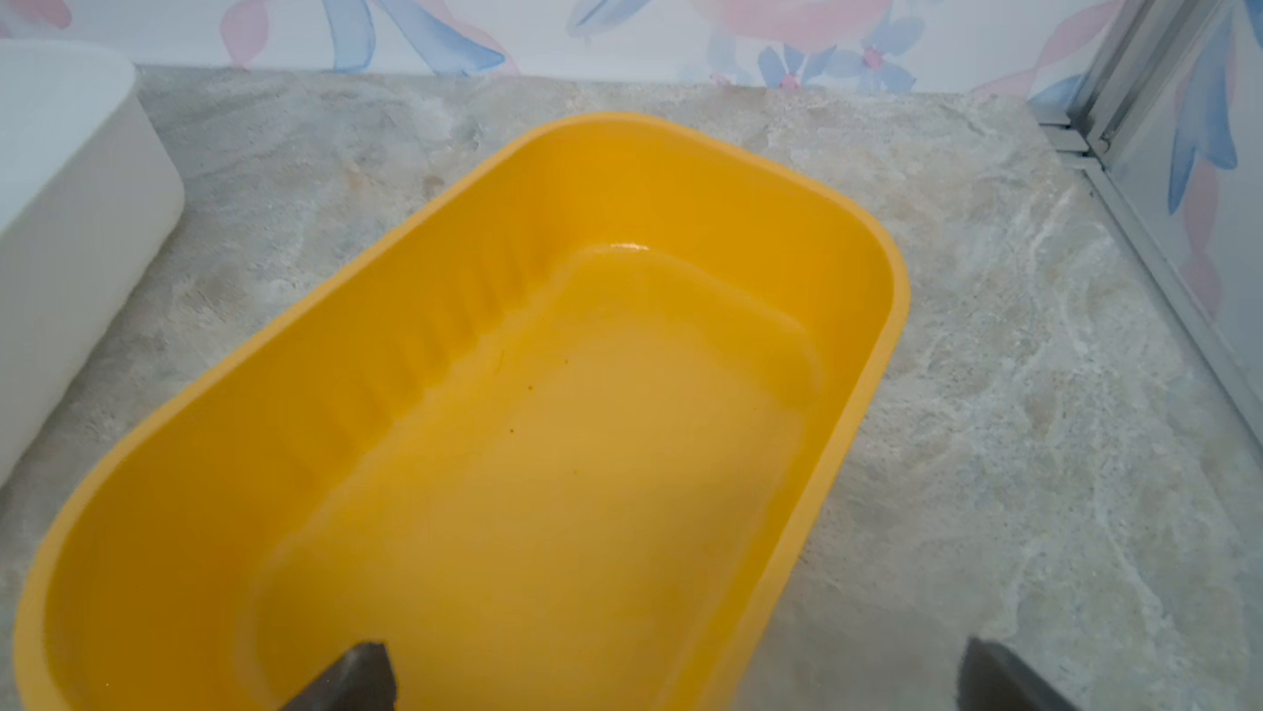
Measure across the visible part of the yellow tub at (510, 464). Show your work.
True size ≈ 16.5 cm
Opposite edges: (196, 382), (755, 646)
Apparent size = √((755 - 196)² + (646 - 382)²) = 618 px
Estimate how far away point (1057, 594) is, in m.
0.209
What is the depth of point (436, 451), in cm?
23.0
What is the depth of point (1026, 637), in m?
0.201
